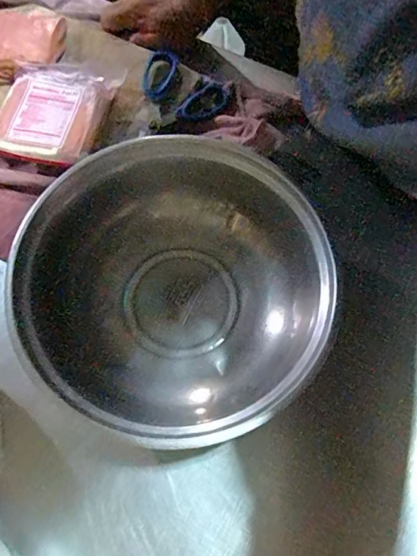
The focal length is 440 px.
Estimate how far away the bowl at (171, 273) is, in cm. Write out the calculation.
Opposite edges: (6, 291), (337, 291)
True size ≈ 31.3 cm
Size in pixels = 337 - 6 = 331 px
Depth = focal length · true size / size in pixels = 440 · 31.3 / 331 = 41.6 cm
